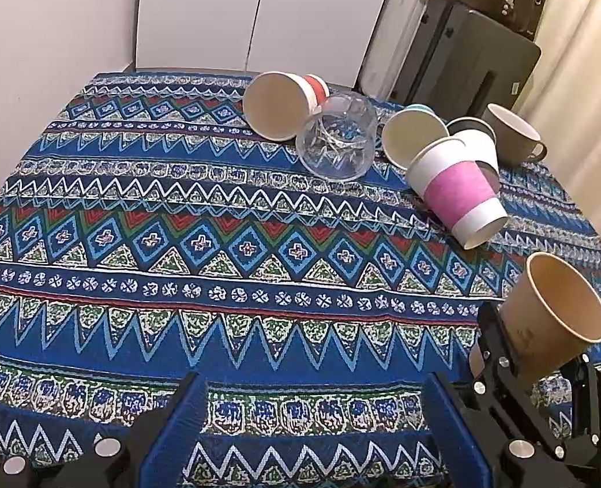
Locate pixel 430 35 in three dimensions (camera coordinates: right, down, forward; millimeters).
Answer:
(444, -758, 1054)

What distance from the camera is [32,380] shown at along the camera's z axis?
0.15 metres

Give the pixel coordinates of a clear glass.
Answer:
(338, 140)

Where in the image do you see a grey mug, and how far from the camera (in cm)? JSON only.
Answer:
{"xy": [514, 134], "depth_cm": 44.4}

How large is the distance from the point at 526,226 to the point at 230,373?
1.261 feet

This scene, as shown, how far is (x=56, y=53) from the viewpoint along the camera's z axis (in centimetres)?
69.6

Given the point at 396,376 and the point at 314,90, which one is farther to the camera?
the point at 314,90

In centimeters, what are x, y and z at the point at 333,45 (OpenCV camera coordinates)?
(13.4, -88.5, 139.9)

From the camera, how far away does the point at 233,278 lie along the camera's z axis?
0.777 feet

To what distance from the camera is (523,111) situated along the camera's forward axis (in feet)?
3.54

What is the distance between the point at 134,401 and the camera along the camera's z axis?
16.4 cm

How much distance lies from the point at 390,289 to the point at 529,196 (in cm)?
34.3

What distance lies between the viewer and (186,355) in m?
0.19

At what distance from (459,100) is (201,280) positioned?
118.2cm

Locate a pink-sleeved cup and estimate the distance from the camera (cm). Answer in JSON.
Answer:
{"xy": [459, 192], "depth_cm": 29.4}

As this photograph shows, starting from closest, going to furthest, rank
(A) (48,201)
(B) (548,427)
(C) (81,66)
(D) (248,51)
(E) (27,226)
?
(B) (548,427), (E) (27,226), (A) (48,201), (C) (81,66), (D) (248,51)

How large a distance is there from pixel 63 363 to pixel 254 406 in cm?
11.8

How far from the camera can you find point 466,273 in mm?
292

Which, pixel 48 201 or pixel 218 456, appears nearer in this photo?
pixel 218 456

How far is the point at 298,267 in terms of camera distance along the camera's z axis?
0.25 meters

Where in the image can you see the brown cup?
(555, 313)

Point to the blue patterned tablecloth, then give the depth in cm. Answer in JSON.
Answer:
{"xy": [142, 258], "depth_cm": 23.1}

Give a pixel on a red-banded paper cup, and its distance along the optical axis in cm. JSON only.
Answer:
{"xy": [284, 102], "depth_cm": 34.0}
